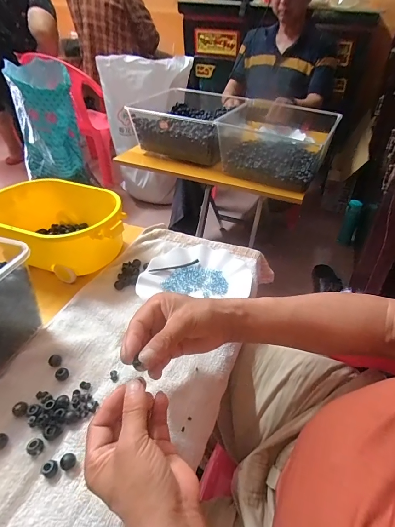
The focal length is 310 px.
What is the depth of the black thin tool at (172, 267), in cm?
55.8
